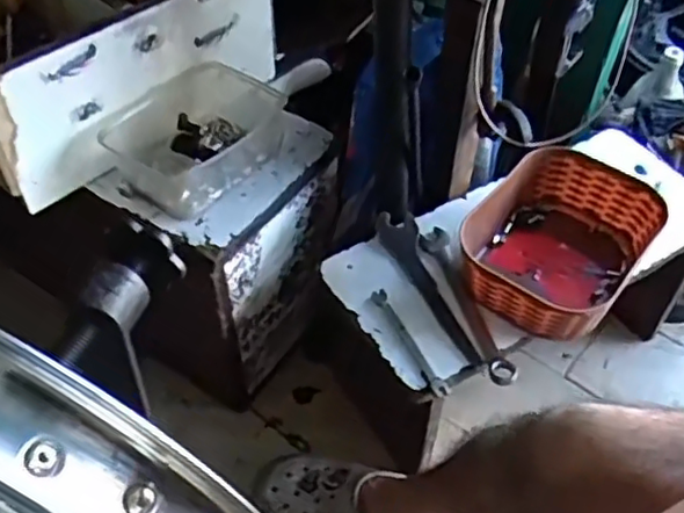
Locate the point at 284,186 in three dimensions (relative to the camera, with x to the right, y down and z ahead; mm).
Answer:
(-62, -76, 780)

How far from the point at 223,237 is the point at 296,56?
1.811ft

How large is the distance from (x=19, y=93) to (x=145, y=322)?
32.9 centimetres

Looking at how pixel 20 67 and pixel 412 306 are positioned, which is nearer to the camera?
pixel 20 67

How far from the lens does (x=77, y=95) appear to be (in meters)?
0.705

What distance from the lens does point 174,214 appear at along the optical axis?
2.418ft

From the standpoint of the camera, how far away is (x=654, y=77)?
1057 mm

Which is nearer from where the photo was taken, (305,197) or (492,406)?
(305,197)

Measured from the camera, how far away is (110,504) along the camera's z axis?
0.739ft

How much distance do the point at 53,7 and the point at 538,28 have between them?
628 mm

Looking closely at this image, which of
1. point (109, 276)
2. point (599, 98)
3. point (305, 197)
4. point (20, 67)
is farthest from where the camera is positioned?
point (599, 98)

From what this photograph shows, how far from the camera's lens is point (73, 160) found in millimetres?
740

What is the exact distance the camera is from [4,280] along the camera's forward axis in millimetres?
967

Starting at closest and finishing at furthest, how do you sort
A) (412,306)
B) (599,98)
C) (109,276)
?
(109,276), (412,306), (599,98)

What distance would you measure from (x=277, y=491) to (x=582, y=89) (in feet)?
2.454

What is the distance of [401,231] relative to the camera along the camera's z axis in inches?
31.74

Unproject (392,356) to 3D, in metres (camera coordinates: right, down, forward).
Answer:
(0.049, 0.098, 0.703)

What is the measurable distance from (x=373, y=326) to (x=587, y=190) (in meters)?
0.293

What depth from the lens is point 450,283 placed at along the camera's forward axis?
2.456 ft

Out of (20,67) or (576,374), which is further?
(576,374)

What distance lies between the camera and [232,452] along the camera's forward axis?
0.850 m

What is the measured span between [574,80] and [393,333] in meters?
0.582

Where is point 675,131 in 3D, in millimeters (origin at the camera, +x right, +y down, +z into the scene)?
(424, -158, 916)
